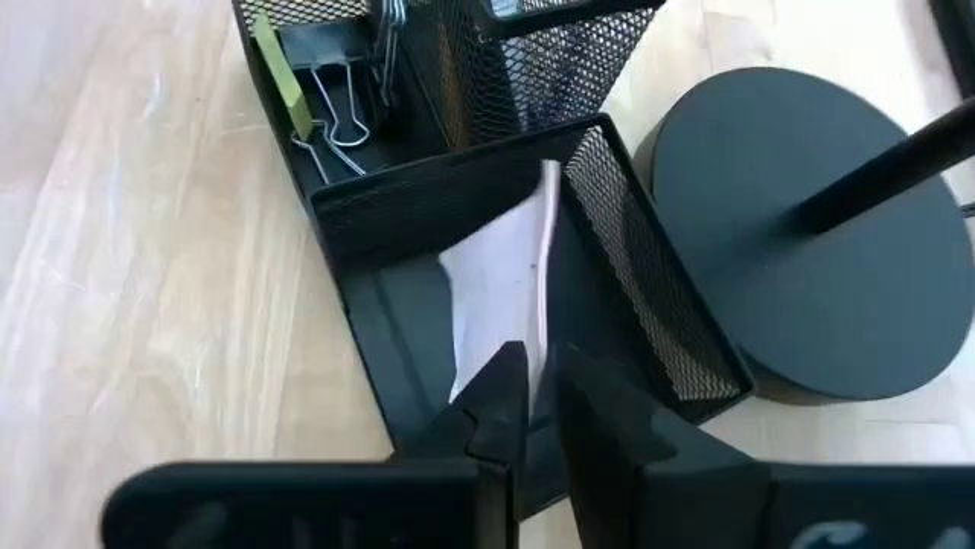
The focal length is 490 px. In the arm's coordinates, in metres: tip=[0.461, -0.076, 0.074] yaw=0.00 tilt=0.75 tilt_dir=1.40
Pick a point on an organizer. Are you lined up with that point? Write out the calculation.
Organizer: pixel (628, 313)
Where the gripper would land, going straight down: (483, 404)
Gap right in the picture ≈ 0.057 m
Gap up in the picture ≈ 0.036 m
Picture right, in the arm's axes = (cos(yaw), sin(yaw)) = (cos(0.00), sin(0.00)) = (1.000, 0.000)
Picture up, in the arm's axes = (-sin(yaw), cos(yaw)) = (0.000, 1.000)
Move = gap right * picture right + gap up * picture up = 0.057 * (1.000, 0.000) + 0.036 * (0.000, 1.000) = (0.057, 0.036) m
Goal = tip + move = (0.461, -0.076) + (0.057, 0.036) = (0.518, -0.040) m
Distance to move = sqrt(0.057^2 + 0.036^2) = 0.067 m
Lined up (within 0.02 m)? 0.067 >= 0.02, so no
